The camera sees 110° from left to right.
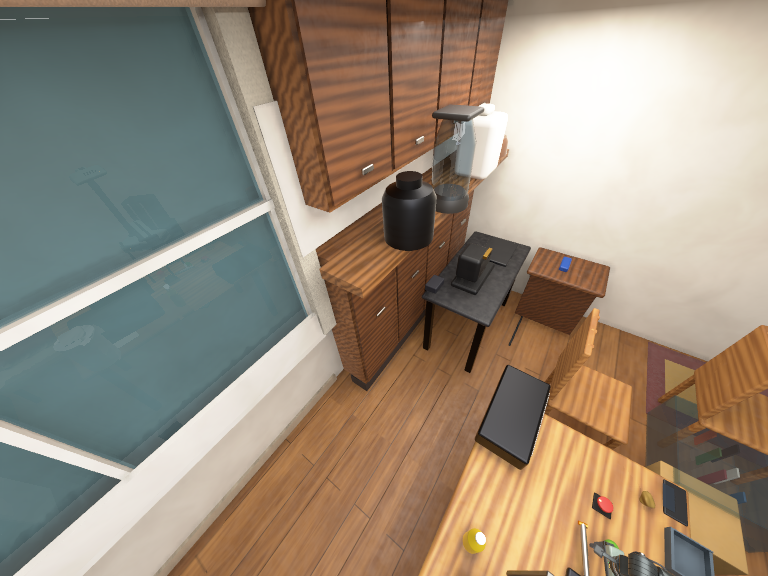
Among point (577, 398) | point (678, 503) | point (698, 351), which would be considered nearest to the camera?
point (678, 503)

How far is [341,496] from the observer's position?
1847mm

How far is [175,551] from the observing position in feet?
5.336

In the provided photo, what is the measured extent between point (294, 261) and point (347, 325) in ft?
1.921

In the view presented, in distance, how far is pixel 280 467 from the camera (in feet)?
6.533

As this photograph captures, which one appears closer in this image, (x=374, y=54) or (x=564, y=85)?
(x=374, y=54)

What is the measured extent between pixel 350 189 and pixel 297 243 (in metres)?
0.363

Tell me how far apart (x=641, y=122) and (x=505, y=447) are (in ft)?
7.282

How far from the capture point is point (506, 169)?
2.427 meters

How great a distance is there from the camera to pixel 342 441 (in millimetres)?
2095

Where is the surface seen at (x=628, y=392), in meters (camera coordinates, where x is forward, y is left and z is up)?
(1.802, -1.628, -0.696)

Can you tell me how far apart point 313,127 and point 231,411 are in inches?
54.15

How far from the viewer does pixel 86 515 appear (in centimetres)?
100.0

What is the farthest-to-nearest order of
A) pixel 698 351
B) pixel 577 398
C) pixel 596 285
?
pixel 698 351 → pixel 596 285 → pixel 577 398

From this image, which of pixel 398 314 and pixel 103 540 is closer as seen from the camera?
pixel 103 540

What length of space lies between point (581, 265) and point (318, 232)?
7.752 feet

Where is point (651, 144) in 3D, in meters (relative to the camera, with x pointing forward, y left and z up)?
(1.818, -1.797, 0.964)

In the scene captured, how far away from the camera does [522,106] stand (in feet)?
6.878

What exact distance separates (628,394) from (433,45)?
2.378 meters

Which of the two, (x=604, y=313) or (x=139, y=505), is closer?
(x=139, y=505)

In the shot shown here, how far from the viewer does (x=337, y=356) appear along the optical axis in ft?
7.758

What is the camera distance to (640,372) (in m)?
2.361

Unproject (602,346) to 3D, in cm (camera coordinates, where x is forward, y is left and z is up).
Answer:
(256.5, -207.1, -55.4)
